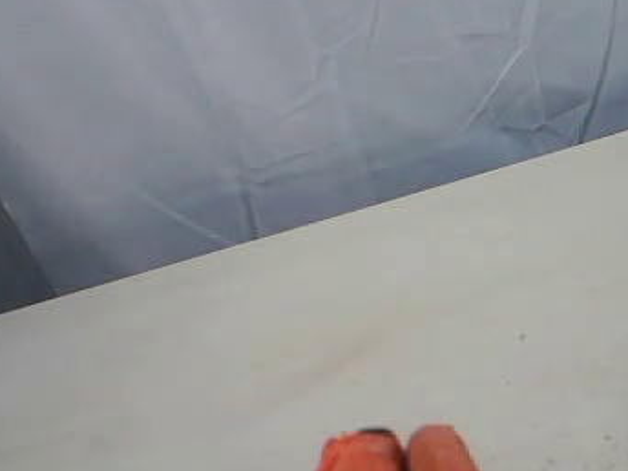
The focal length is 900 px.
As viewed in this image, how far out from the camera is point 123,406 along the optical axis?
0.551 metres

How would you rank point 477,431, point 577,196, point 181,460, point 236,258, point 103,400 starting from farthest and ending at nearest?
point 236,258
point 577,196
point 103,400
point 181,460
point 477,431

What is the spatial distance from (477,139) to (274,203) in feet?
0.591

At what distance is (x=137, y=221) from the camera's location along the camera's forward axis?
787 mm

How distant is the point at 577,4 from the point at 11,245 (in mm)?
512

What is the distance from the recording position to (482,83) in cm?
72.4

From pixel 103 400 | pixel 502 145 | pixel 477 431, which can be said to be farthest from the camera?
pixel 502 145

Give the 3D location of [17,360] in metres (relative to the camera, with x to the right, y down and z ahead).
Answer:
(-0.206, 0.088, 0.651)

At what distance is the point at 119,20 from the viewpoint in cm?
70.6

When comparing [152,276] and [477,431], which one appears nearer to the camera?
[477,431]

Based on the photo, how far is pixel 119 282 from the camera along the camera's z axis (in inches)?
28.18

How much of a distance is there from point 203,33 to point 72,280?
0.834ft

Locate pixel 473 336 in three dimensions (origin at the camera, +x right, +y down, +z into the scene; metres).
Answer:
(0.090, 0.057, 0.497)

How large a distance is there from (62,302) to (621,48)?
1.591ft

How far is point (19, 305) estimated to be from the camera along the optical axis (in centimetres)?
82.9

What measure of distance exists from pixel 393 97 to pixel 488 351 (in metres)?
0.306

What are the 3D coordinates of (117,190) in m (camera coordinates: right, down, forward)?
(-0.163, -0.037, 0.774)

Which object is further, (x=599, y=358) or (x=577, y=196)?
(x=577, y=196)

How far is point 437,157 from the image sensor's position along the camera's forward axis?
75.2 centimetres

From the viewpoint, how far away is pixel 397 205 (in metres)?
0.683

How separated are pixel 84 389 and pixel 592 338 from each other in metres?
0.318

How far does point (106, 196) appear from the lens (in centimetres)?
77.6

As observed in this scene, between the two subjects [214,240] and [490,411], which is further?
[214,240]
